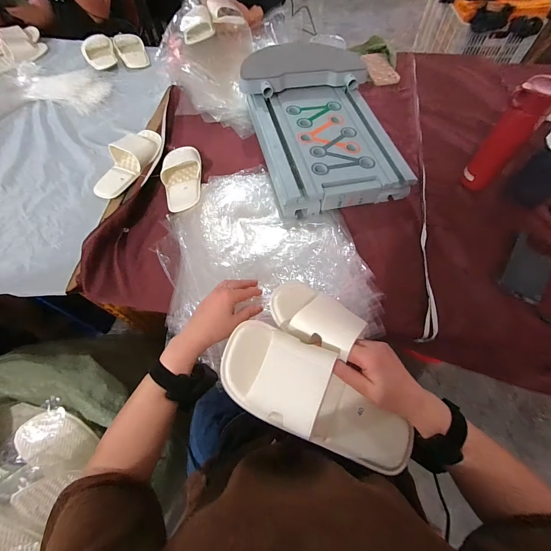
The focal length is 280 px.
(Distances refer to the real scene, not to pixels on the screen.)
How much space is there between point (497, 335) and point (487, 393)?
0.795m

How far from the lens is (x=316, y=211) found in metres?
0.647

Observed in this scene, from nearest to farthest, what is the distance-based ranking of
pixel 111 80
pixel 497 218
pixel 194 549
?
pixel 194 549 < pixel 497 218 < pixel 111 80

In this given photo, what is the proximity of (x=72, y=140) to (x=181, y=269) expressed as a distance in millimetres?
604

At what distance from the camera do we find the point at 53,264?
63.9cm

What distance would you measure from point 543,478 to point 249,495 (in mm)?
1459

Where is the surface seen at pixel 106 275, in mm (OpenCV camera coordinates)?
(-357, -1, 592)

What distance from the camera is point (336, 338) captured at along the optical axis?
15.38 inches

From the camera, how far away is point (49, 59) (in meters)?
0.995

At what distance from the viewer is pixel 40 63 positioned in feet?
3.169

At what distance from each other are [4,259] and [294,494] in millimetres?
760

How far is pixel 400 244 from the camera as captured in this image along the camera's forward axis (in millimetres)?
630

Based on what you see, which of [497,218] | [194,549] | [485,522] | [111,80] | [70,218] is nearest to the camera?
[194,549]

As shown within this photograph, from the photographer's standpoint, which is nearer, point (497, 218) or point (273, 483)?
point (273, 483)

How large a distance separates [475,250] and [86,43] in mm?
1420

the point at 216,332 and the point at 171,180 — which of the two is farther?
the point at 171,180

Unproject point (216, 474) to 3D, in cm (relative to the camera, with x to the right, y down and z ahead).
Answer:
(-9.7, 32.6, 46.4)

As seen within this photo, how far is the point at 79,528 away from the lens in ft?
0.916

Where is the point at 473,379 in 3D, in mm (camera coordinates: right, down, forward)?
(812, 426, 1173)

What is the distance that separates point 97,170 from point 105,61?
55.8 centimetres

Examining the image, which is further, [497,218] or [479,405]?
[479,405]

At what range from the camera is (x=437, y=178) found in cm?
72.4

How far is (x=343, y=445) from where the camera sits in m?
0.375
